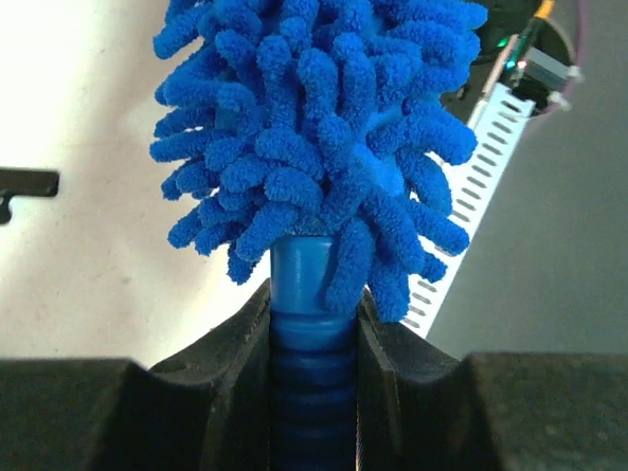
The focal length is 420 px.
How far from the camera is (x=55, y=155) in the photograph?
32.5 centimetres

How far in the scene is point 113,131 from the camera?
0.330 metres

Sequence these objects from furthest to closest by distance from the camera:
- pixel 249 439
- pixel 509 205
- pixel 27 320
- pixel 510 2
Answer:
pixel 509 205
pixel 27 320
pixel 510 2
pixel 249 439

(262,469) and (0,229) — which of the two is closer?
(262,469)

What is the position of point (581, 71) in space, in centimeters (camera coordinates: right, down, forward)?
(24.2, -14.8, 37.0)

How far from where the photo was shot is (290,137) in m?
0.098

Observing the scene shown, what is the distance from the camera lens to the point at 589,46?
0.372m

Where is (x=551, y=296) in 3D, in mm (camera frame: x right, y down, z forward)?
(205, 53, 355)

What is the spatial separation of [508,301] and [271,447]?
30.0 cm

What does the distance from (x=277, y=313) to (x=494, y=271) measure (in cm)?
29.2

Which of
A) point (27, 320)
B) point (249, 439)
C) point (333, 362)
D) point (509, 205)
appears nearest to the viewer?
point (249, 439)

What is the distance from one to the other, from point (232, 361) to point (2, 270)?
0.326 metres

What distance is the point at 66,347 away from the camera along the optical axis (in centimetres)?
31.7

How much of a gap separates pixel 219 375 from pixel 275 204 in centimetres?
4.6

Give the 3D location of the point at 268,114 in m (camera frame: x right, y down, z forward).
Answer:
(-0.011, -0.029, 0.102)

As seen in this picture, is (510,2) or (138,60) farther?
(138,60)

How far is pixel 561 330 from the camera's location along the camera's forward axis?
0.353m

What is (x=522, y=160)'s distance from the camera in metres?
0.361

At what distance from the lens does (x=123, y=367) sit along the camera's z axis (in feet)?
0.113

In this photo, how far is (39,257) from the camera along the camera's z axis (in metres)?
0.319

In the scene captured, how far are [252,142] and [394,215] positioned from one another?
39mm

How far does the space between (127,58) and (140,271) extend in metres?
0.172
